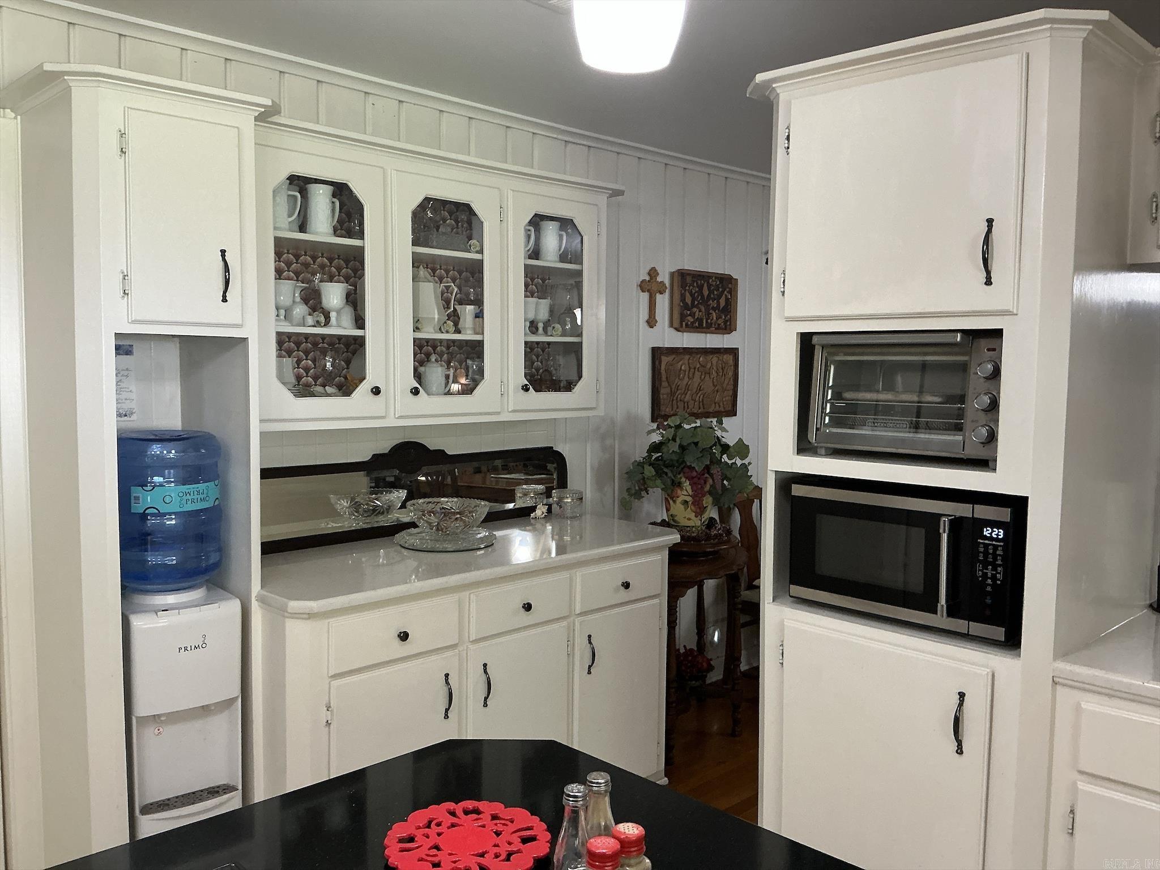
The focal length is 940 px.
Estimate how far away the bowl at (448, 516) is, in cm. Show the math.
Endpoints: (406, 507), (489, 507)
True size ≈ 27.9 cm
Size in the image = 489 - 406 = 83 px
Distance from the camera = focal length × true size / size in the image = 940 × 27.9 / 83 = 316.0 cm
